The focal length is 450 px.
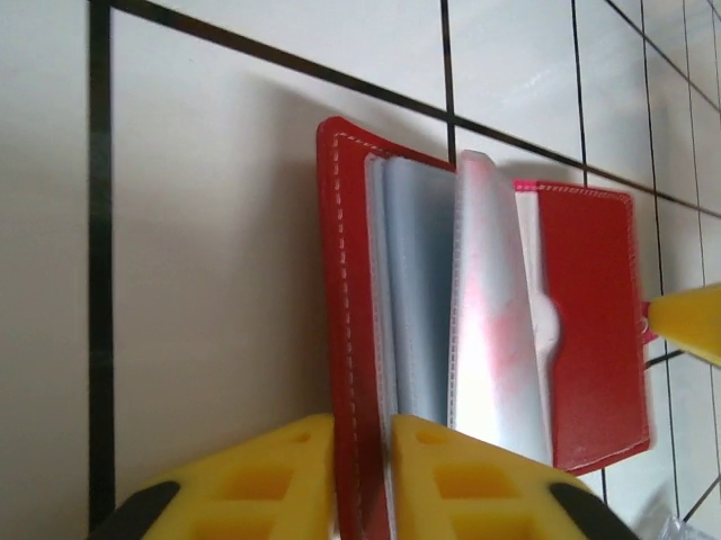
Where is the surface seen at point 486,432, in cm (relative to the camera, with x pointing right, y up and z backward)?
(3.1, -3.9, -10.7)

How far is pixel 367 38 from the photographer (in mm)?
122

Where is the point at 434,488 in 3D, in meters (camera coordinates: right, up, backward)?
(0.011, -0.031, -0.063)

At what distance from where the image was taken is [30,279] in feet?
0.230

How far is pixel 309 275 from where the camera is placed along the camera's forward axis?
10.4 centimetres

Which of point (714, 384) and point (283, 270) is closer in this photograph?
point (283, 270)

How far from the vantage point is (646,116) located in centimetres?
27.0

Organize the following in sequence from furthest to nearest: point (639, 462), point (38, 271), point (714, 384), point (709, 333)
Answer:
point (714, 384) > point (639, 462) > point (709, 333) > point (38, 271)

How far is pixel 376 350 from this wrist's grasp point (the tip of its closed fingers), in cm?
1.8

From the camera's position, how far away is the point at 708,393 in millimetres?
321

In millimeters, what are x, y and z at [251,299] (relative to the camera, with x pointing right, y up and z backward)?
(-23, -6, -95)

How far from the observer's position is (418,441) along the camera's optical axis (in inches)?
3.05

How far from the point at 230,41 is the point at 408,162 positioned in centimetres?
4.7

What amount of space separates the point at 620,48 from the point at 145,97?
26.7 cm

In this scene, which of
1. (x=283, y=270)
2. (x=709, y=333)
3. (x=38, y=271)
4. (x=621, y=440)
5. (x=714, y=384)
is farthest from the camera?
(x=714, y=384)

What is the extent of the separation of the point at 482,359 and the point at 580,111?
159 millimetres

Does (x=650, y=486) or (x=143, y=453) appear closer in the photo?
(x=143, y=453)

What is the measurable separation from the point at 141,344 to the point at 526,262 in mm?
115

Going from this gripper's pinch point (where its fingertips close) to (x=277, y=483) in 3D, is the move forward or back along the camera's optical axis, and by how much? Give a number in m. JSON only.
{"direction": "back", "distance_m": 0.022}

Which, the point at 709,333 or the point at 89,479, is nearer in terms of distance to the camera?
the point at 89,479

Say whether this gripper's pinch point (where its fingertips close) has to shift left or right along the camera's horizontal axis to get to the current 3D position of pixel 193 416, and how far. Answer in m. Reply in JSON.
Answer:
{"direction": "left", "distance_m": 0.033}

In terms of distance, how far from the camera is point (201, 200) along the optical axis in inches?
3.50

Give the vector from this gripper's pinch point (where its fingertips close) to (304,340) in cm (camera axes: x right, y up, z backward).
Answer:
(-1.4, 1.9, -0.9)

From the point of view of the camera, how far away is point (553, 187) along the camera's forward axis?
0.513ft

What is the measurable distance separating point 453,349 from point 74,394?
76 mm

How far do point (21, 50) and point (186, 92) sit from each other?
0.086ft

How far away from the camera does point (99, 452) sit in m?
0.075
